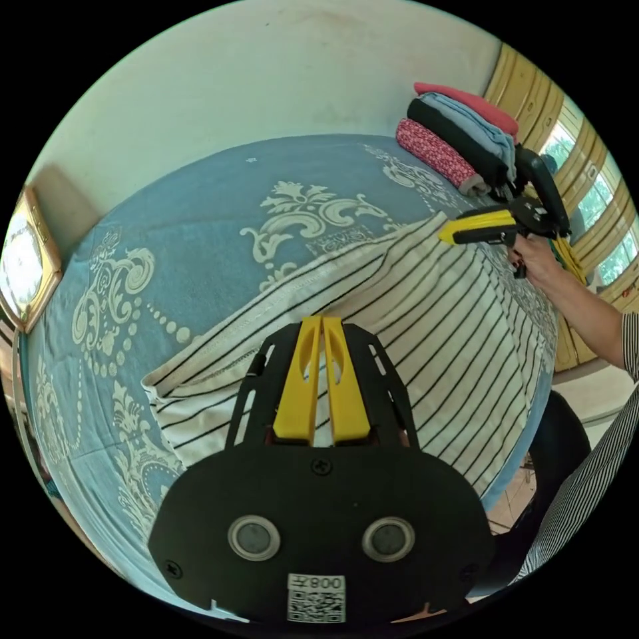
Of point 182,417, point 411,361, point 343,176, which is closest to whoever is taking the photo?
point 182,417

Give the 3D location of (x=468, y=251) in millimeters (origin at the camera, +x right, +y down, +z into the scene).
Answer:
(332, -169, 328)

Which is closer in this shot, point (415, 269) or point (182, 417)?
point (182, 417)

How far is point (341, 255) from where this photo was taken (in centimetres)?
28.3

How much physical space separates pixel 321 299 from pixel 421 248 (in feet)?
0.74

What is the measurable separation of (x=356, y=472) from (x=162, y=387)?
0.802ft

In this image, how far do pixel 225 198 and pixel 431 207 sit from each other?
1.677 ft

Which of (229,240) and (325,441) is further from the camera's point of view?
(229,240)

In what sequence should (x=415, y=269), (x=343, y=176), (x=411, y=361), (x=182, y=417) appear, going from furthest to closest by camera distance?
(x=343, y=176) → (x=415, y=269) → (x=411, y=361) → (x=182, y=417)

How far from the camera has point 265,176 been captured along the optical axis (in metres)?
0.34

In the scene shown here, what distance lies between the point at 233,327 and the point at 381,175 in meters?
0.55

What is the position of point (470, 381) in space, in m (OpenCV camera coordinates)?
(0.238, 0.088, 0.236)

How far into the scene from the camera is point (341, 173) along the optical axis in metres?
0.39

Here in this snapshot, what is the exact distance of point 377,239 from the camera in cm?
30.9

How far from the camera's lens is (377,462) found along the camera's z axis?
0.05 m

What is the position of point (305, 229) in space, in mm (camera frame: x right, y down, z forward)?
(-29, -167, 300)

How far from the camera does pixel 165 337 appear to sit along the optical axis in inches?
8.30

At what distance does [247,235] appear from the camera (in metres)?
0.28

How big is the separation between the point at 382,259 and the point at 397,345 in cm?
14.0

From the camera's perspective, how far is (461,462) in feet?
0.63

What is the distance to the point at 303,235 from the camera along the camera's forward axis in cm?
29.6

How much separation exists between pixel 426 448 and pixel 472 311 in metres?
0.24
